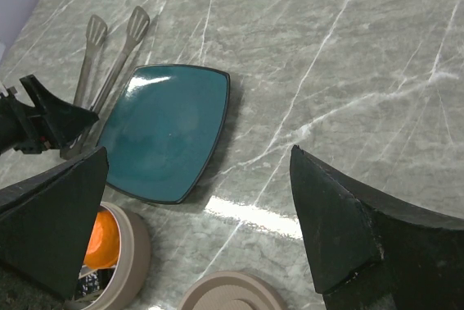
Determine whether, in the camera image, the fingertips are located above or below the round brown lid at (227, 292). above
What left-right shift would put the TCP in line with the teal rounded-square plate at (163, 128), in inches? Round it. left 2 in
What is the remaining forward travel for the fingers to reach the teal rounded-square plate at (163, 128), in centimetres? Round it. ~18 cm
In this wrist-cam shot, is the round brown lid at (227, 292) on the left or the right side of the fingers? right
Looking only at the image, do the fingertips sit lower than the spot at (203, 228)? no
